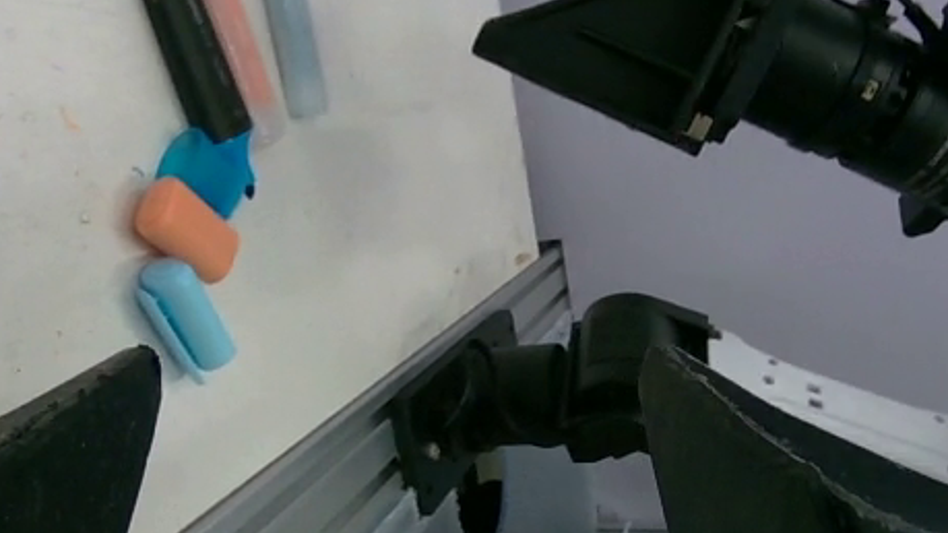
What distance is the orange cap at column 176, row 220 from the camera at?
Around 27.8 centimeters.
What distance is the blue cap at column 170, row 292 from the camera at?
Around 27.2 centimeters.
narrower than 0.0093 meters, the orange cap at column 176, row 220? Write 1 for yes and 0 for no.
0
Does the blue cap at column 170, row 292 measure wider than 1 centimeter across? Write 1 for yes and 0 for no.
1
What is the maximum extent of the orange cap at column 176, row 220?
Around 4.2 centimeters, longest side.
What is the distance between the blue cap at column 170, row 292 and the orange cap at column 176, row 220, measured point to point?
Approximately 2.5 centimeters.
